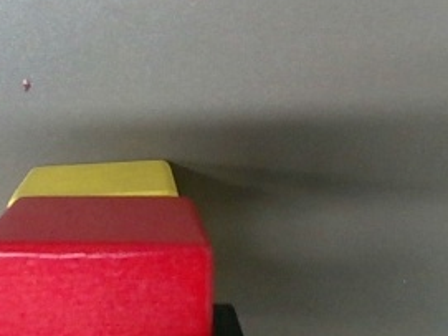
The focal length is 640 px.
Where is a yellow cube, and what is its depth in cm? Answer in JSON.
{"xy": [95, 182], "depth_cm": 19.8}
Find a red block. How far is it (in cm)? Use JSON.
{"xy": [95, 330], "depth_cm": 13.4}
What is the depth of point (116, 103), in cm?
22.4
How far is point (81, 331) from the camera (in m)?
0.134
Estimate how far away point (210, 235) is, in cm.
23.0
